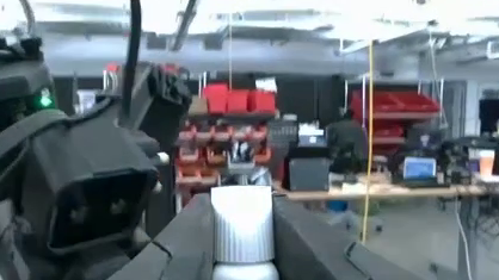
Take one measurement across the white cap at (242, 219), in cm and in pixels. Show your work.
Actual span ≈ 2.0 cm
Opposite edges: (241, 185), (244, 263)
Span in pixels = √((244 - 241)² + (263 - 185)²) = 78 px
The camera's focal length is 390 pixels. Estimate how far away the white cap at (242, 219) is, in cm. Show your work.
Distance = focal length · actual span / span in pixels = 390 · 2.0 / 78 = 10.0 cm
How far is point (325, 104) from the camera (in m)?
4.905
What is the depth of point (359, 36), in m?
4.944
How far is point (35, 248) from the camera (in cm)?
18.7
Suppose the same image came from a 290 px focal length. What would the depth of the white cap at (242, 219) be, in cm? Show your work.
Distance = focal length · actual span / span in pixels = 290 · 2.0 / 78 = 7.4 cm
